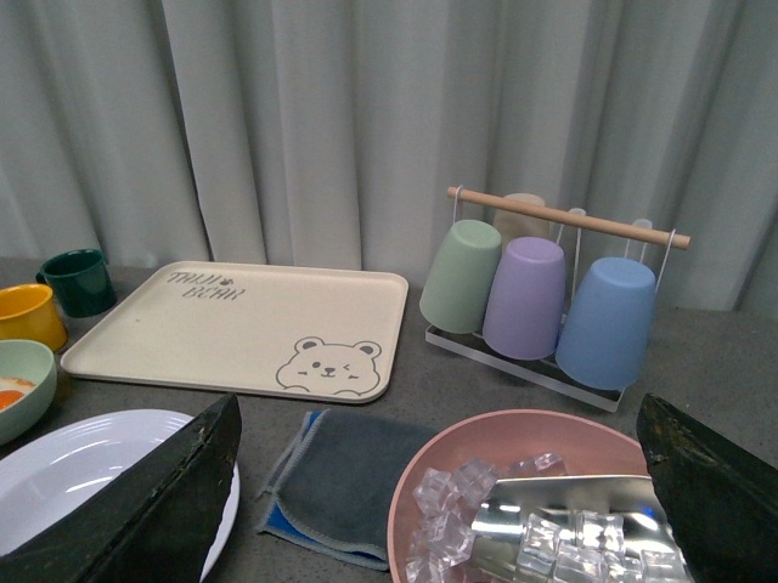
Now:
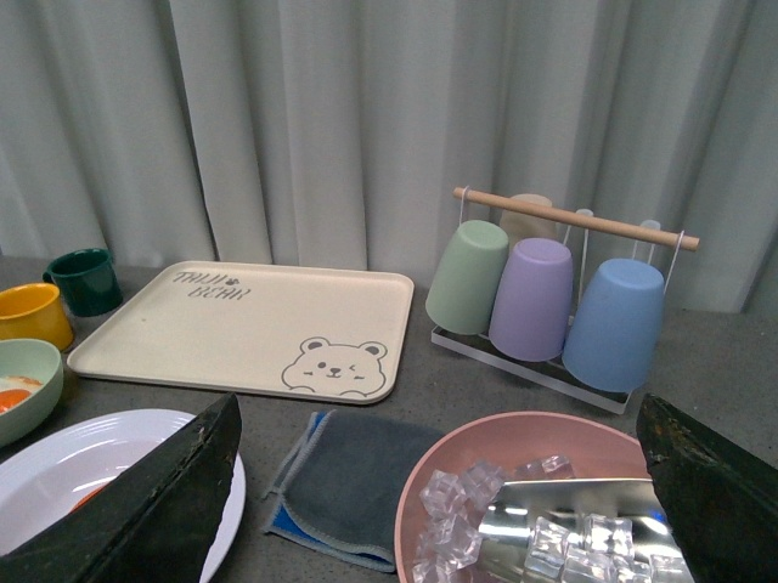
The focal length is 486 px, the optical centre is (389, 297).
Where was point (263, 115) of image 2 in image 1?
[256, 116]
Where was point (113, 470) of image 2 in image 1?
[107, 471]
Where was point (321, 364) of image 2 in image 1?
[315, 364]
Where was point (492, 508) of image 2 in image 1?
[486, 505]
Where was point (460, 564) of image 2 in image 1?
[453, 561]
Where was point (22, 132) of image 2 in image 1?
[14, 133]
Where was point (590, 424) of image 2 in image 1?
[582, 421]
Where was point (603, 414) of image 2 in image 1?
[596, 412]
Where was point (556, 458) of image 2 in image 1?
[548, 456]
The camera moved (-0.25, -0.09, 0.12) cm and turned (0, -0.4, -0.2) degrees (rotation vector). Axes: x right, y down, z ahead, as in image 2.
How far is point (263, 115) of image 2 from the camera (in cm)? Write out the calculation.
In image 1: (256, 116)
Lens distortion: small
Corrected for the turn = (256, 116) rotated by (0, 0.4, 0.2) degrees = (260, 116)
Parallax in x = 260 - 263 = -3 px, too small to triangulate
Depth ≈ 64.6 cm
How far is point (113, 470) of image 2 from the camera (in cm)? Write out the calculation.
In image 1: (107, 471)
Lens distortion: small
Corrected for the turn = (107, 471) rotated by (0, 0.4, 0.2) degrees = (111, 469)
Parallax in x = 111 - 113 = -2 px, too small to triangulate
Depth ≈ 41.4 cm
